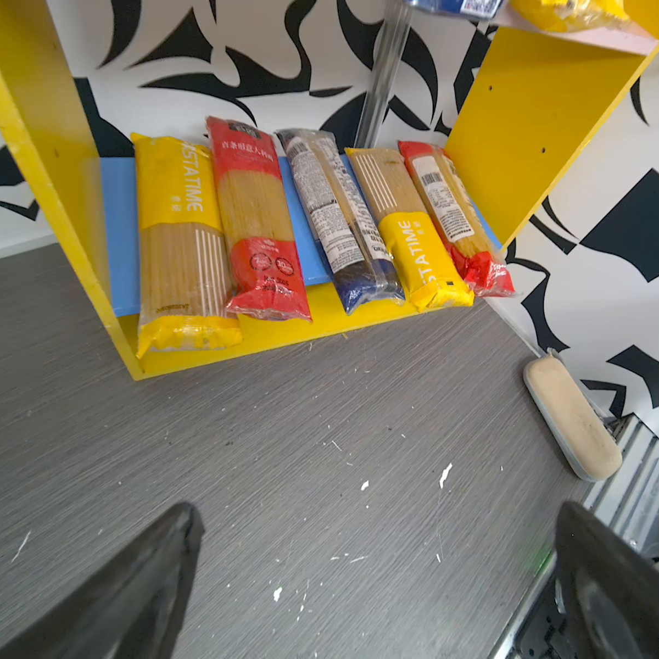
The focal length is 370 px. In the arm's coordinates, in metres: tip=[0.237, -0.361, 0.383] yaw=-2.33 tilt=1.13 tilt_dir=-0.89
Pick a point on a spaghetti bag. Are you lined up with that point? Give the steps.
Spaghetti bag: at (255, 211)
Spot straight below the gripper: (273, 591)
Error right in the image ≈ -0.077 m
Error up in the image ≈ 0.305 m
Image right, in the arm's axes = (cos(yaw), sin(yaw)) = (cos(-2.33), sin(-2.33)) = (-0.688, -0.725)
Image up, in the arm's axes = (-sin(yaw), cos(yaw)) = (0.725, -0.688)
Move = error right × image right + error up × image up = -0.077 × (-0.688, -0.725) + 0.305 × (0.725, -0.688) = (0.274, -0.154) m
Target = tip + move = (0.237, -0.361) + (0.274, -0.154) = (0.511, -0.515) m
Length of the move = √(0.274² + (-0.154)²) = 0.314 m
Lined up (within 0.02 m)? 0.314 ≥ 0.02, so no
